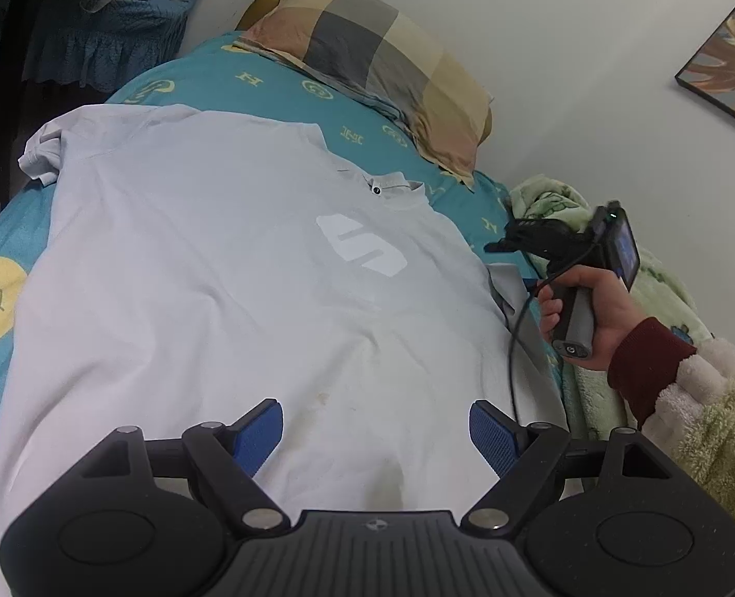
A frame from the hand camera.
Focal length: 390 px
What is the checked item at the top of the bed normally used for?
It is normally used to rest your head on while lying down.
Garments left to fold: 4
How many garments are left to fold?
4 garments
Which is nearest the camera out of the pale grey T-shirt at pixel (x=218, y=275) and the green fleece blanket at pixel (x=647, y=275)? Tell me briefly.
That would be the pale grey T-shirt.
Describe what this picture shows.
A white garment is spread out on a bed with a teal sheet and a checked pillow, while a hand on the right holds a dark handheld device and a black gripper with two blue pads is in the foreground.
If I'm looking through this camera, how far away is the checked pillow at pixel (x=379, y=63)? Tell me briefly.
819 millimetres.
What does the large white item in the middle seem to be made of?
It seems to be made of soft woven or knitted fabric.
